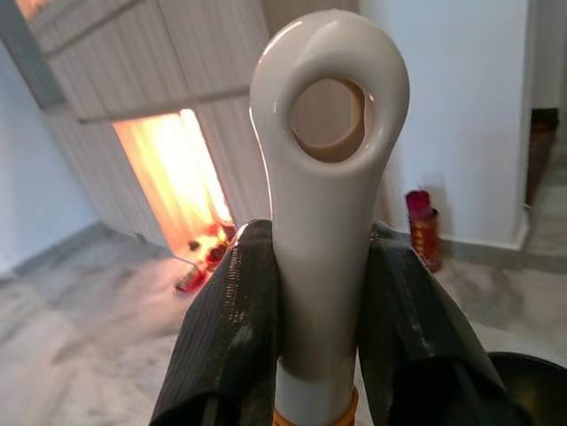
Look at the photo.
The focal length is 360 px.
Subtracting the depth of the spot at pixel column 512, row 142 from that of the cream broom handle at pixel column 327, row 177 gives -0.951 m.
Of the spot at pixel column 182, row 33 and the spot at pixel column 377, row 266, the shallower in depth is the spot at pixel column 377, row 266.
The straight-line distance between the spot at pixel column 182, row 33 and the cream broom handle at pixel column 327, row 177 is 1.093 m.
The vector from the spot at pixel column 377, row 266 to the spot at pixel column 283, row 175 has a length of 0.029 m.
